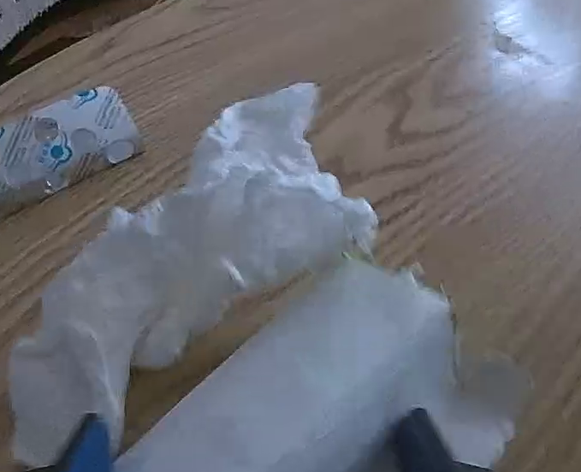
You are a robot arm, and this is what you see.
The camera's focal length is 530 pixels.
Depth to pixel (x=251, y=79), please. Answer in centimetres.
I'd estimate 25.3 centimeters.
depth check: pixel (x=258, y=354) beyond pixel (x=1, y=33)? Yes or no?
No
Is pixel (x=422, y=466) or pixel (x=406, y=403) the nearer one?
Pixel (x=422, y=466) is closer to the camera.
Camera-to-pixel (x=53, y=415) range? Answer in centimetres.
The depth is 12.5 centimeters.
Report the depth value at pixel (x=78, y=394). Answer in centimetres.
Roughly 12.4 centimeters.
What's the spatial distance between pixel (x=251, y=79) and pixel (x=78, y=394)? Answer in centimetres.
Approximately 17.9 centimeters.
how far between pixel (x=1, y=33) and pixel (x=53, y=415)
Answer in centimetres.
Somewhere around 68.8 centimeters.
